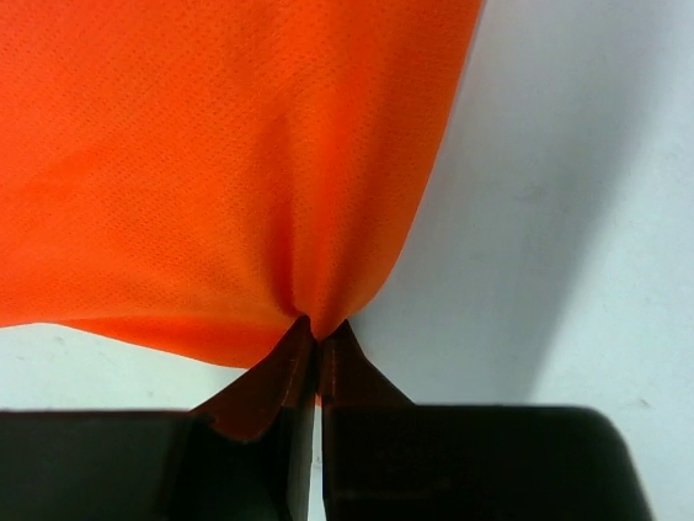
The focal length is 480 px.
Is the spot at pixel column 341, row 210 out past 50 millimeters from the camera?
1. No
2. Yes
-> 2
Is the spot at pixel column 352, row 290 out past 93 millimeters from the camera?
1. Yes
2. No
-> 1
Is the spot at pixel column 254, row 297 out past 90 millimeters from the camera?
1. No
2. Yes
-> 2
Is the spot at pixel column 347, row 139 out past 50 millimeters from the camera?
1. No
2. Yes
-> 2
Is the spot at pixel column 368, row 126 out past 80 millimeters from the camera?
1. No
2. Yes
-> 2
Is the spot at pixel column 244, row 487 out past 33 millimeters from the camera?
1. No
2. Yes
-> 2
